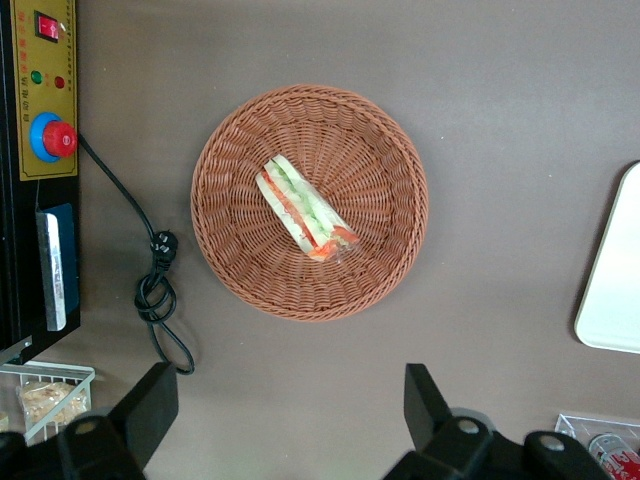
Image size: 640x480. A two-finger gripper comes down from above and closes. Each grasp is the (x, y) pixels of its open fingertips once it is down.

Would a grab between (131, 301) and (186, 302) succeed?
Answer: Yes

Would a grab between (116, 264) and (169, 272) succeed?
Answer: No

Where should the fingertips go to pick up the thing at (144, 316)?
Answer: [[131, 296], [184, 303]]

